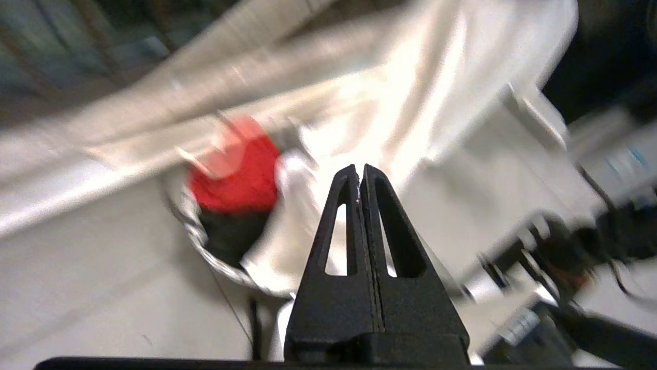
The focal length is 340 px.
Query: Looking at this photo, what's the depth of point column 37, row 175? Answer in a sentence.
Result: That's 27.8 inches.
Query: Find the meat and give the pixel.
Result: I can't see the meat here.
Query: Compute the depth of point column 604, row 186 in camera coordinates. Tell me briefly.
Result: 52.9 inches or so.
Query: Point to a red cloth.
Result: column 237, row 172
